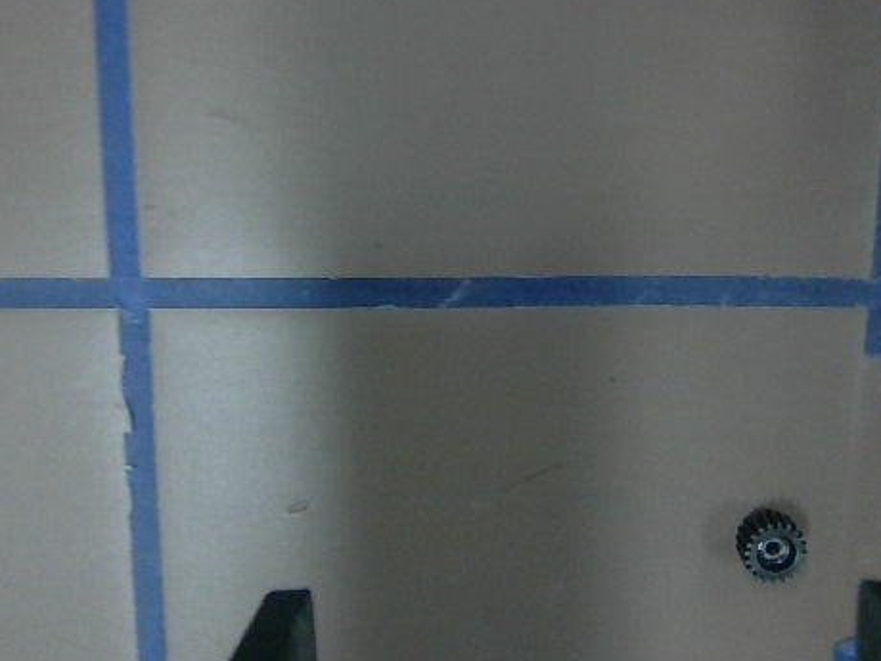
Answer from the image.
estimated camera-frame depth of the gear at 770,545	30.2 centimeters
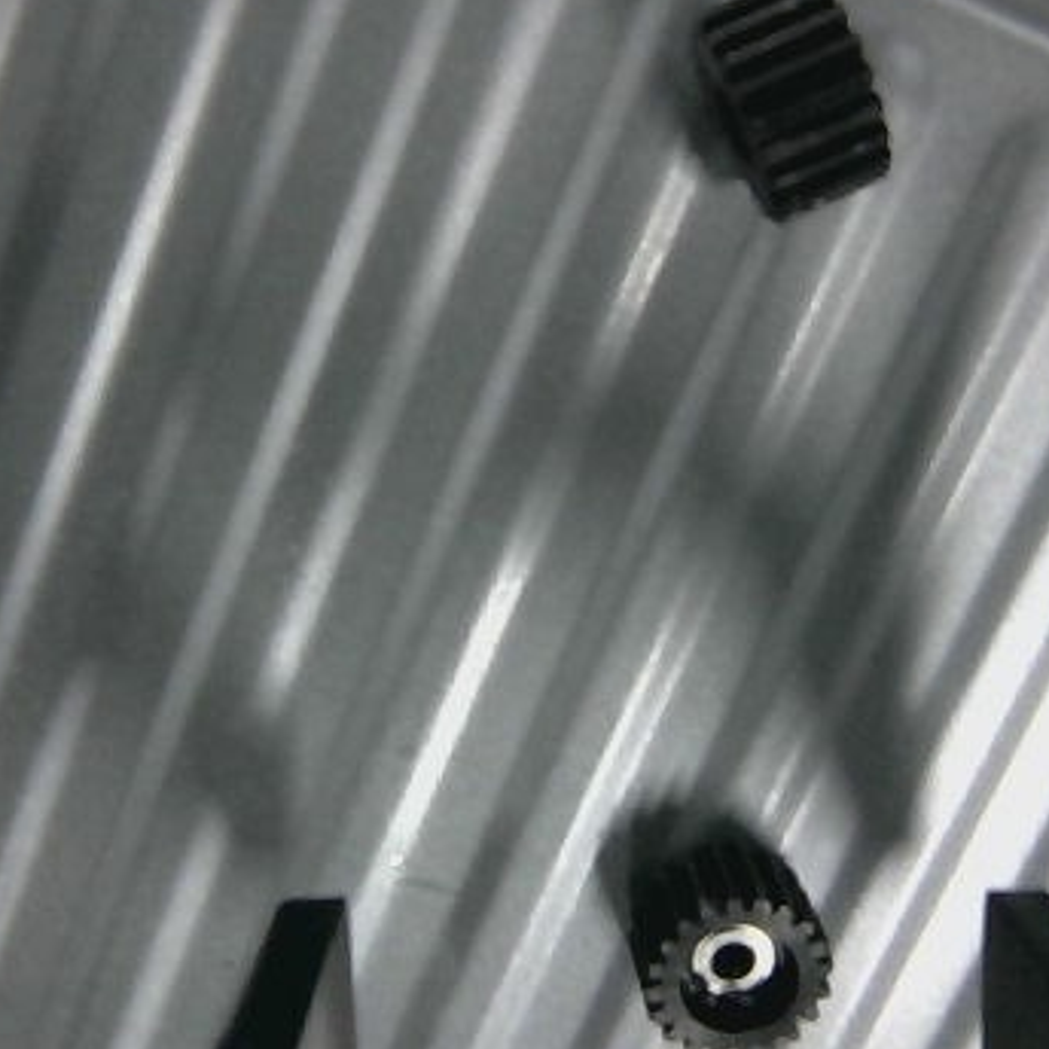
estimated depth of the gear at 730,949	16.1 centimeters
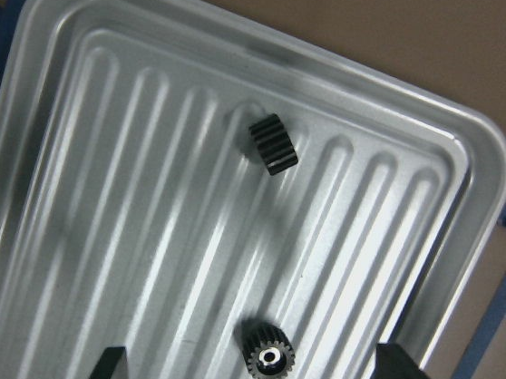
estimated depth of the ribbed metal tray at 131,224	17.6 centimeters
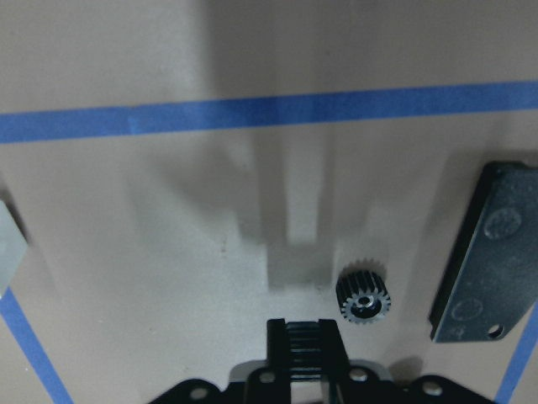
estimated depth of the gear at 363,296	16.2 centimeters
